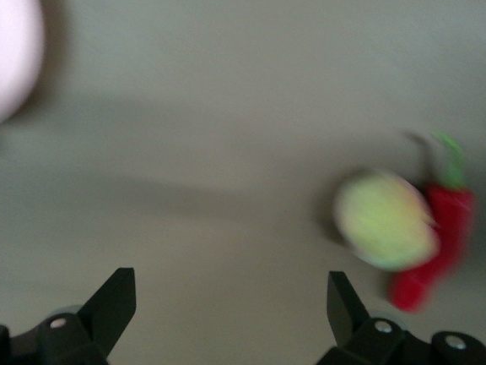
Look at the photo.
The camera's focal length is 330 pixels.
Is the red chili pepper sitting left or right of the fingertips?
Right
As the gripper's camera sees it, which way, up or down, to aim at the red chili pepper?
Up
Tell me the distance from the viewpoint to the red chili pepper.
10.7 in
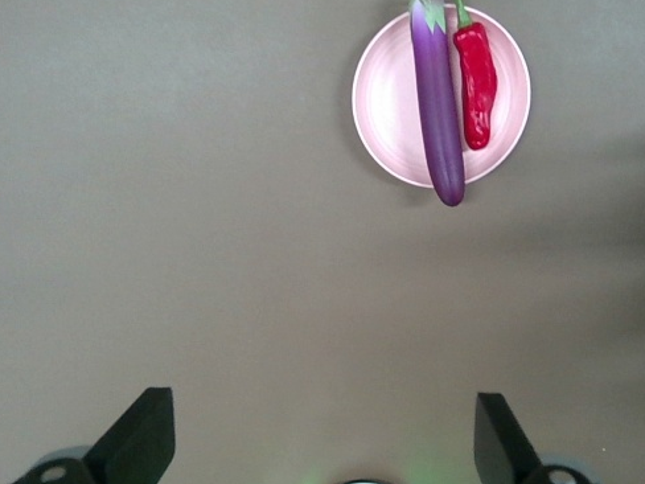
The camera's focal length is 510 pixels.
Is the purple eggplant sitting left or right of the fingertips?
Right
As the gripper's camera sees it, which way, up or down, to aim at the purple eggplant?
Up
Tell me the distance from the viewpoint to the purple eggplant.
20.4 in
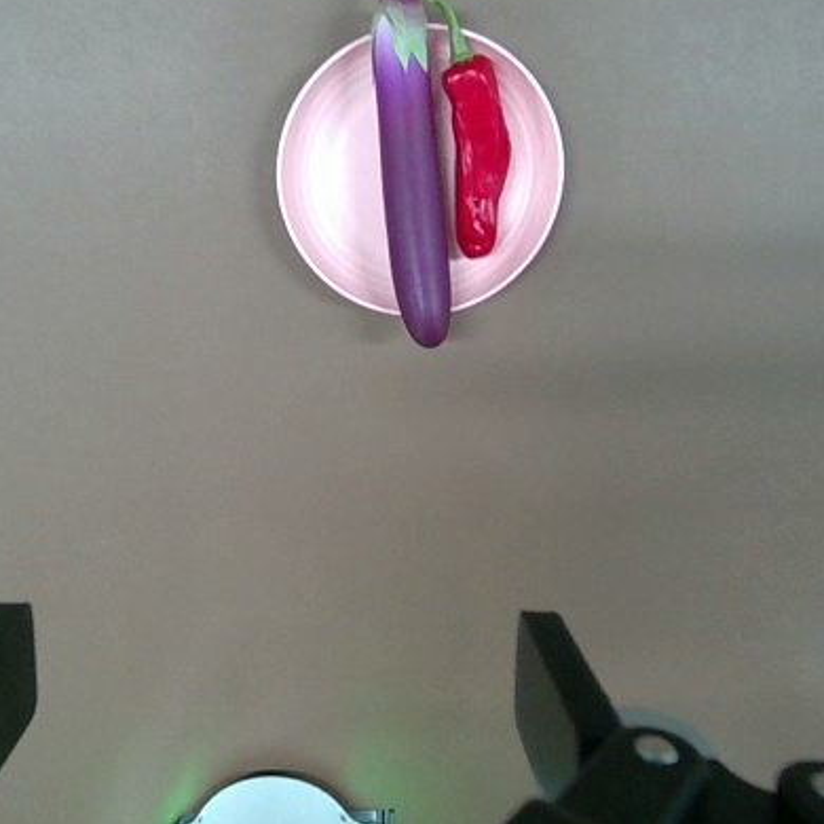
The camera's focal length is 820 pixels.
Is the purple eggplant sitting left or right of the fingertips?
Right
As the gripper's camera sees it, which way, up or down, to aim at the purple eggplant?
Up
Tell me the distance from the viewpoint to the purple eggplant.
21.0 in
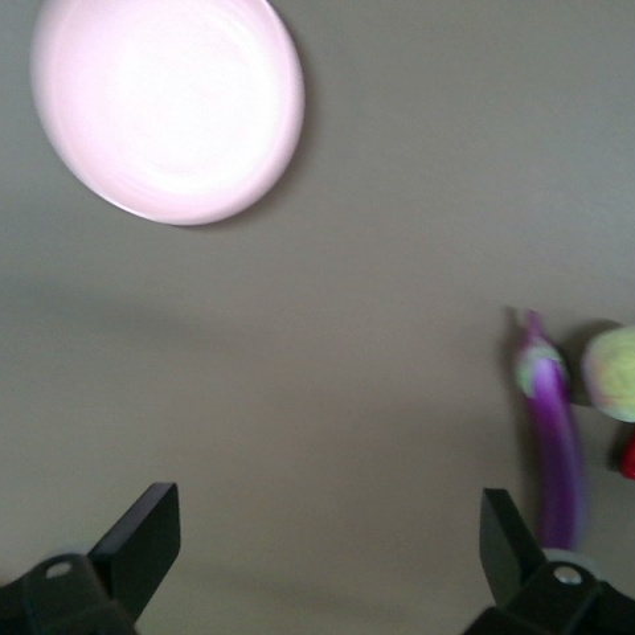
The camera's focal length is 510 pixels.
Is the pink plate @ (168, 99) sitting left or right of the fingertips?
Left
As the gripper's camera sees it, which way, up or down, to aim at the pink plate?
Up
Tell me the distance from the viewpoint to the pink plate.
16.0 in
